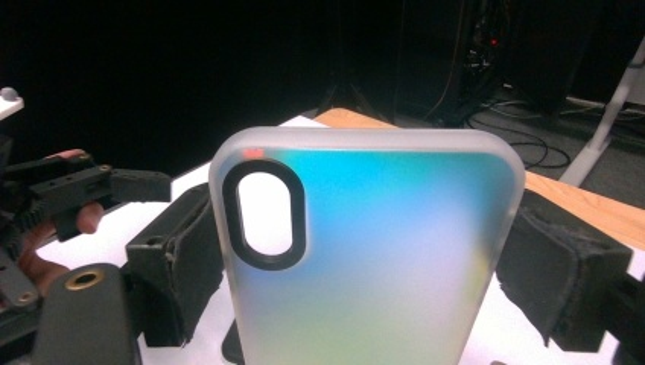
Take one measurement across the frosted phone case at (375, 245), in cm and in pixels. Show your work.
Physical size: about 6.6 cm
Opposite edges: (221, 245), (502, 245)
Size in the image = 502 - 221 = 281 px
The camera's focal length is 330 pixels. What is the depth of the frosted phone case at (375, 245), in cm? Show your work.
Depth = focal length * physical size / size in the image = 330 * 6.6 / 281 = 7.8 cm
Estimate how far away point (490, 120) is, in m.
1.747
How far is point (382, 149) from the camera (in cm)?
6.6
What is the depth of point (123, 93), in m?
0.920
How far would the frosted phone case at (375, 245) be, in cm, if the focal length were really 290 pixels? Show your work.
Depth = focal length * physical size / size in the image = 290 * 6.6 / 281 = 6.8 cm
